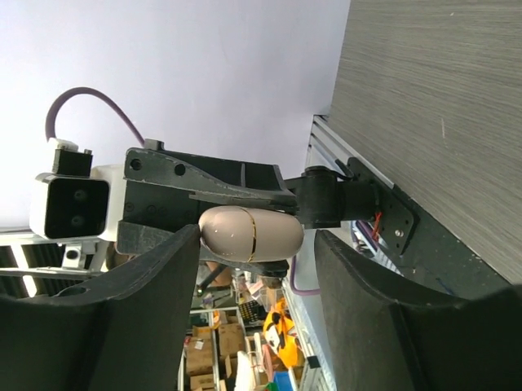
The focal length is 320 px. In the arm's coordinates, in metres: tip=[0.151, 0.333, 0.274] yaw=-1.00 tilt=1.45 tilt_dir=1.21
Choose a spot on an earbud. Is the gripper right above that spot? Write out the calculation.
Earbud: at (240, 234)
Spot straight below the gripper: right of the image
Offset right in the image ≈ 0.012 m (measured parallel to the ground, though from here the point appears left of the landing spot)
Offset up in the image ≈ 0.000 m
Image right, in the arm's axes = (cos(yaw), sin(yaw)) = (cos(-1.00), sin(-1.00)) = (0.540, -0.841)
Image up, in the arm's axes = (-sin(yaw), cos(yaw)) = (0.841, 0.540)
Move = offset right × image right + offset up × image up = 0.012 × (0.540, -0.841) + 0.000 × (0.841, 0.540) = (0.006, -0.010) m
Goal = tip + move = (0.151, 0.333) + (0.006, -0.010) = (0.157, 0.323) m
Length of the move = √(0.006² + (-0.010)²) = 0.012 m
Lined up (within 0.02 m)? 0.012 < 0.02, so yes
